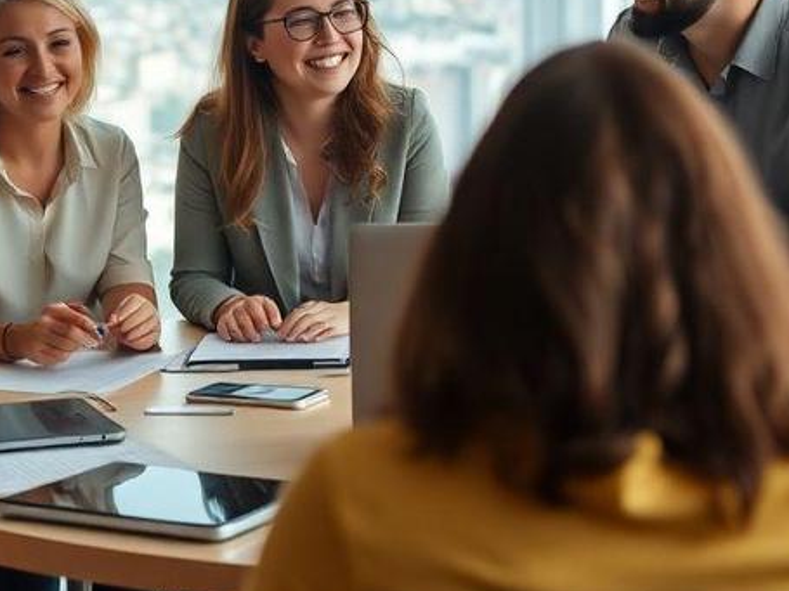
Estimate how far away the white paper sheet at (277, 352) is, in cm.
316.8
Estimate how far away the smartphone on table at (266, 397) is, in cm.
285.2
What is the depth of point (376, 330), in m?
2.44
